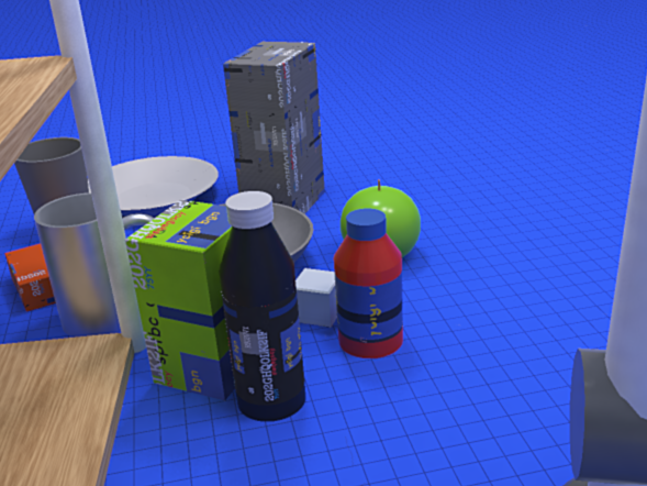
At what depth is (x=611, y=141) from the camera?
1.012 m

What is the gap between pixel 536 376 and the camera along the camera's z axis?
58.8cm

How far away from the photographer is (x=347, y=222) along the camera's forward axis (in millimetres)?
590

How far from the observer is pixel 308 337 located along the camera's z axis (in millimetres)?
654

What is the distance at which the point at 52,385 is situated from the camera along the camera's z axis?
0.591 meters

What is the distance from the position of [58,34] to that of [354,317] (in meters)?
0.294

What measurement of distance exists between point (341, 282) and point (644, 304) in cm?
29.7

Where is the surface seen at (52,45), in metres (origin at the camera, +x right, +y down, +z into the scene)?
(-0.603, -0.438, 1.742)

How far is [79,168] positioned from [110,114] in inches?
18.74

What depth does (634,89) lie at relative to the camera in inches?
47.20

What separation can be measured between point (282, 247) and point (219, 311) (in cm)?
7.5

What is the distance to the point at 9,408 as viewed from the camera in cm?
56.9

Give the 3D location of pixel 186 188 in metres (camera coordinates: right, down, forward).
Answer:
(-0.166, -0.066, 0.948)

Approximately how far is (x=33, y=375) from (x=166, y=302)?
13.2 centimetres

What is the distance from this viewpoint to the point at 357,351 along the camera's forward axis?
62.1cm

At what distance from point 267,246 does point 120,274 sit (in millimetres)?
164

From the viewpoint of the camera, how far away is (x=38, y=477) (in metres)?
0.503

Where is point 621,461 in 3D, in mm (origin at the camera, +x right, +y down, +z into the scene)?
(138, 101, 361)
